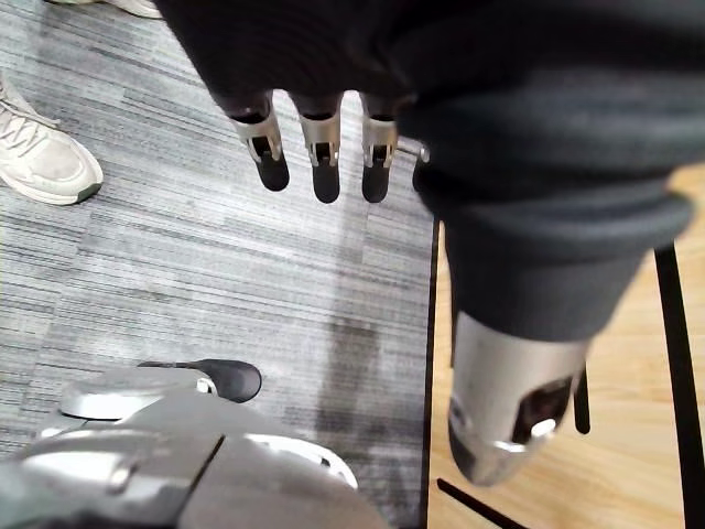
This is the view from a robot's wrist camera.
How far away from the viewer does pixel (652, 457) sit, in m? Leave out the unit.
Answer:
0.295
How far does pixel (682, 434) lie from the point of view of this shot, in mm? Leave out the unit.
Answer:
279
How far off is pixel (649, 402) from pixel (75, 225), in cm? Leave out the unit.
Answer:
80.1
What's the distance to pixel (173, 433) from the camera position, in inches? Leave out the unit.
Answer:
5.5
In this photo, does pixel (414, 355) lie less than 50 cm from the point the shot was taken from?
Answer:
No
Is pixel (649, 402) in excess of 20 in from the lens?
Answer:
No
